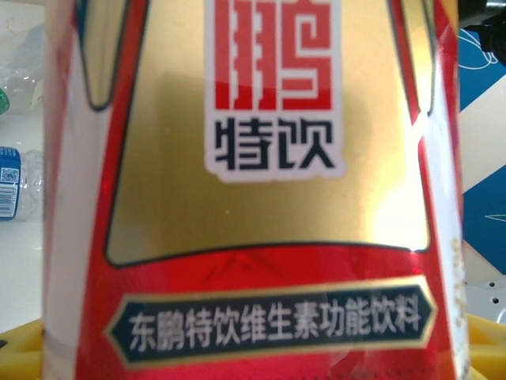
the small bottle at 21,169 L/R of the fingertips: left
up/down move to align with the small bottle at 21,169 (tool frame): down by 1.2 in
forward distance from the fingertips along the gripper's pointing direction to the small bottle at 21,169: 7.2 in
